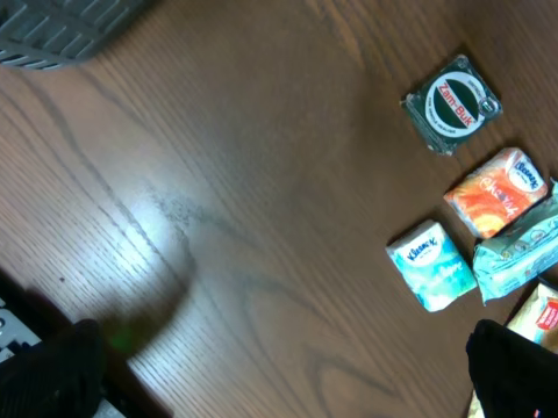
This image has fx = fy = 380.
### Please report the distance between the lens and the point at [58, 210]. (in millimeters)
approx. 356 mm

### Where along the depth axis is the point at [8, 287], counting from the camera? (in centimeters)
approx. 36.5 cm

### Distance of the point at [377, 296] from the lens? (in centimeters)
approx. 37.5 cm

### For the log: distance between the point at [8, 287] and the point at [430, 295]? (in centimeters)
approx. 40.2 cm

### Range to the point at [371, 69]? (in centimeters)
approx. 34.4 cm

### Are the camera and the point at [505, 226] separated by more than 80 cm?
nope

